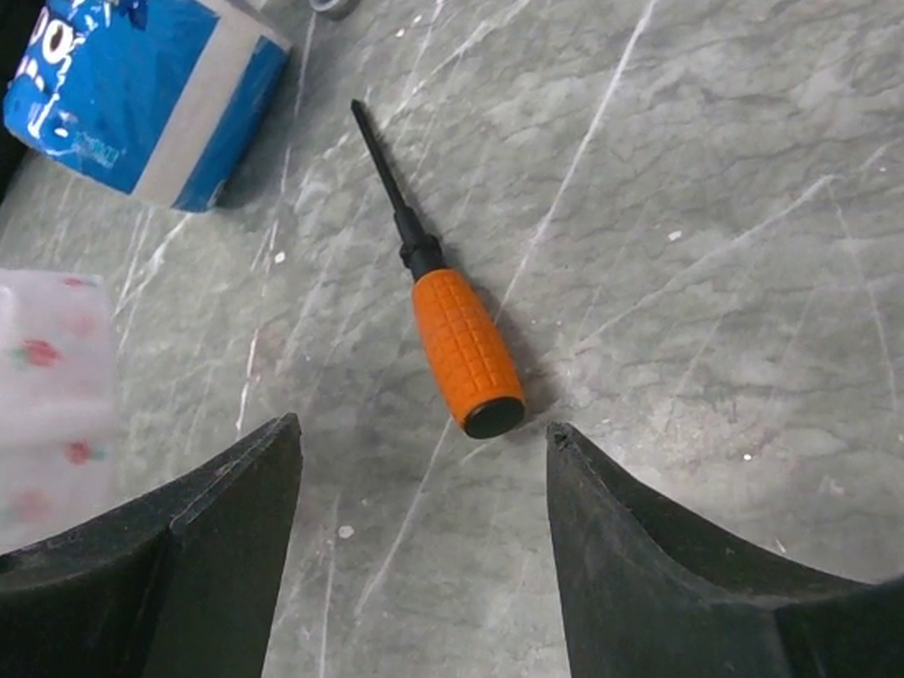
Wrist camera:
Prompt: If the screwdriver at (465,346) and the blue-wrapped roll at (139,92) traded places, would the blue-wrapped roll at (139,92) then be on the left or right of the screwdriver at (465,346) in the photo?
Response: Right

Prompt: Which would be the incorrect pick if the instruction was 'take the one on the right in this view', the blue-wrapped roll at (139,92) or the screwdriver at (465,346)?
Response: The blue-wrapped roll

